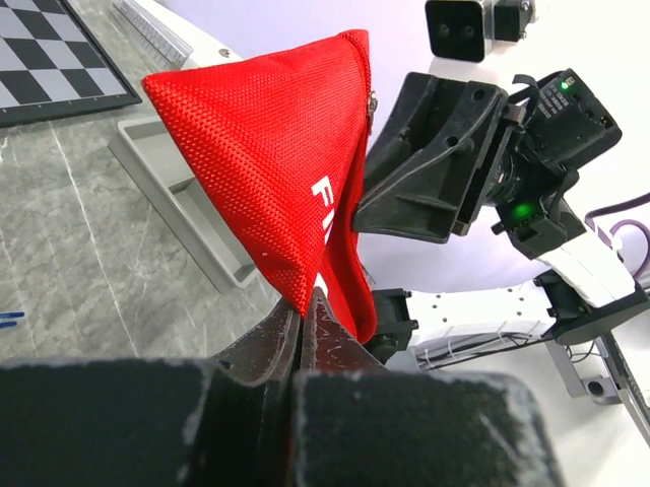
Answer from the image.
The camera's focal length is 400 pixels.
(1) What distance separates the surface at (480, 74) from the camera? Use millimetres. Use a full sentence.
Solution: Along the camera's viewing axis, the surface at (480, 74) is 261 mm out.
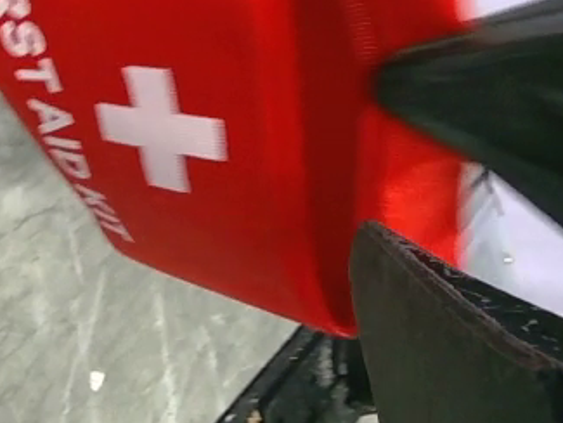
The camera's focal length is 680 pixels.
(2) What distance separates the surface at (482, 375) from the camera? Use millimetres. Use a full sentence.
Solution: Along the camera's viewing axis, the surface at (482, 375) is 90 mm out.
